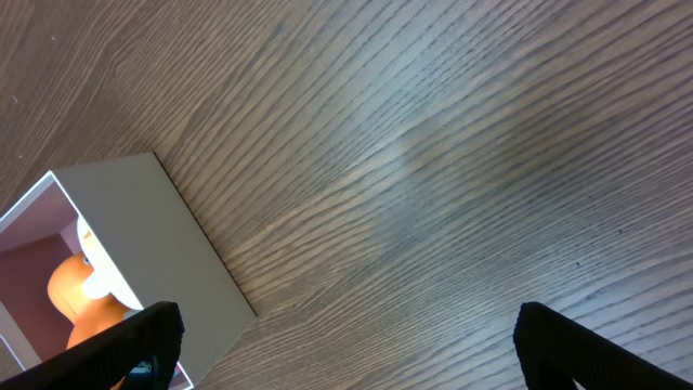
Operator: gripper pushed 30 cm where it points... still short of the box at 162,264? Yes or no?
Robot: No
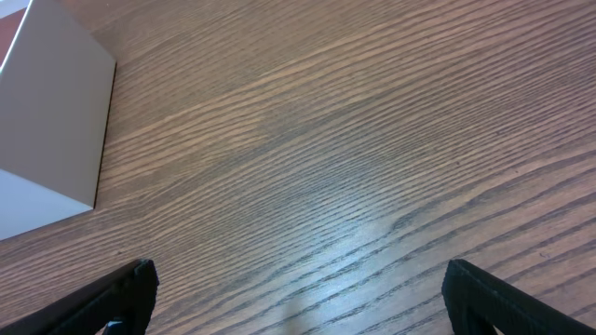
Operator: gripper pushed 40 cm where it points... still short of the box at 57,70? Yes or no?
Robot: No
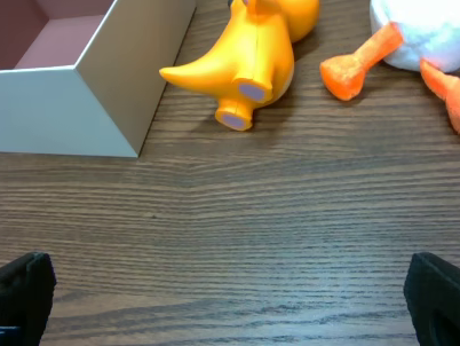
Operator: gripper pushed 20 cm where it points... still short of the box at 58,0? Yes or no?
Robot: Yes
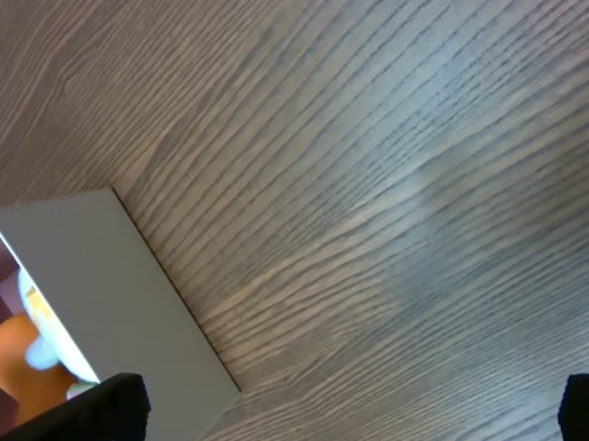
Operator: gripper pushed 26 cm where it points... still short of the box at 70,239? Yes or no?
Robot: No
